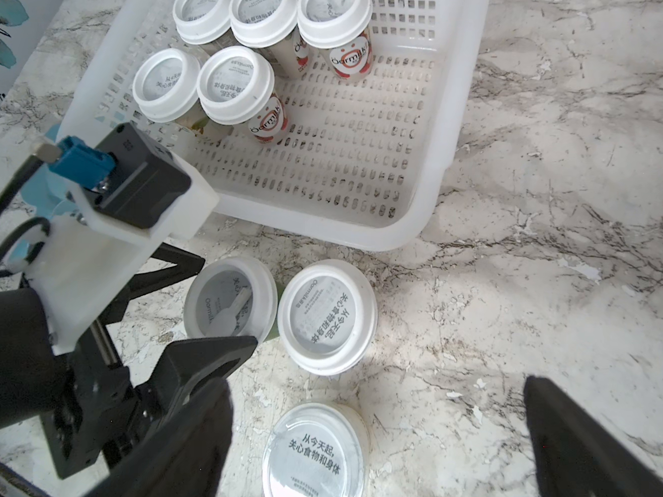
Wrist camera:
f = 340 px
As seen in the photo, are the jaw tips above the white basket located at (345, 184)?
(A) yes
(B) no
B
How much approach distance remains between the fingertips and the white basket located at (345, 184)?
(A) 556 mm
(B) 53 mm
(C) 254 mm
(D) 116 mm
C
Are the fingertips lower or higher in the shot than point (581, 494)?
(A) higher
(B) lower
A
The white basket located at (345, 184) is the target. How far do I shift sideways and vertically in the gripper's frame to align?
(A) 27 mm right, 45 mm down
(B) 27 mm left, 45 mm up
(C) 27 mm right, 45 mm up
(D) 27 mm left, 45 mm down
D
